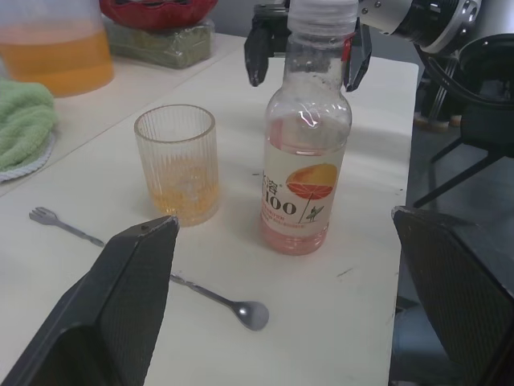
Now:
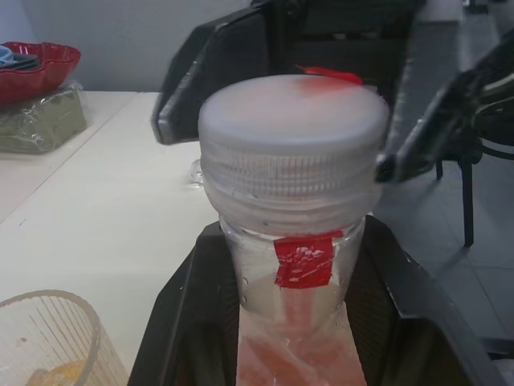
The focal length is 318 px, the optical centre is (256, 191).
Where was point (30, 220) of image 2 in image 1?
hidden
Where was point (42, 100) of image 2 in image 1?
[187, 29]
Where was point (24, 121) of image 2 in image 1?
[174, 41]
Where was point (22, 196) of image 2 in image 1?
[164, 92]
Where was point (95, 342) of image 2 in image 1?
[212, 125]
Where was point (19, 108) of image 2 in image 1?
[172, 32]
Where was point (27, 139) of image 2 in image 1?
[173, 54]
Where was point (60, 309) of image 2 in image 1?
[195, 118]
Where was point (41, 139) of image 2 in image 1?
[181, 56]
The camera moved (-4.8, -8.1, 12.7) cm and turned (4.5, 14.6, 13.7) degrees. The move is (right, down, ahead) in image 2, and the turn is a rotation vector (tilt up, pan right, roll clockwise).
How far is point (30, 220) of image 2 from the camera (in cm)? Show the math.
In image 1: hidden, so can't triangulate
Estimated depth: about 34.4 cm
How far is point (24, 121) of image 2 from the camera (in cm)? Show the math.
In image 1: (174, 41)
Lens distortion: small
Without the rotation = (174, 41) rotated by (-4.5, -14.6, -13.7) degrees = (50, 90)
Parallax in y = 90 - 121 = -31 px
Pixels from centre = 90 - 191 = -101 px
Depth = (focal length * move down - pixels from centre * move ahead) / parallax = (318 * (-8.1) - (-101) * 12.7) / (-31) = (-2575.8 - (-1282.7)) / (-31) = -1293.1 / (-31) = 41.7 cm
